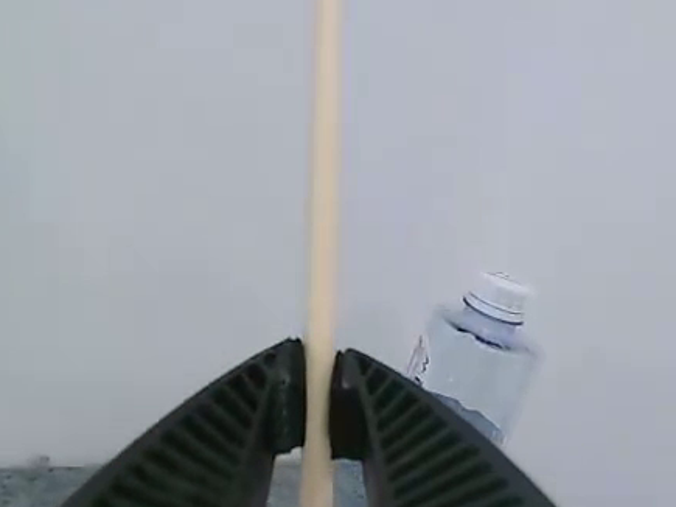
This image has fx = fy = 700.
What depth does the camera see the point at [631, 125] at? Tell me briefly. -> The point at [631, 125] sits about 0.482m away.
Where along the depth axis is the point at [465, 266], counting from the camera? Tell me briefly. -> Around 0.549m.
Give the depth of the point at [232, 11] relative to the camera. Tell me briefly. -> About 0.427m.
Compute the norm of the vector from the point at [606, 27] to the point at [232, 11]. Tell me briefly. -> Around 0.249m.
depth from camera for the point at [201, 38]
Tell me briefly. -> It's roughly 0.424m from the lens.
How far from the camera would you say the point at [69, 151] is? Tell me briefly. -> I'd say 0.415m.
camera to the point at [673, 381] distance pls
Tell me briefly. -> Its depth is about 0.454m.
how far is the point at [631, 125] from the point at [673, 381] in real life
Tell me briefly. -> Around 0.177m.
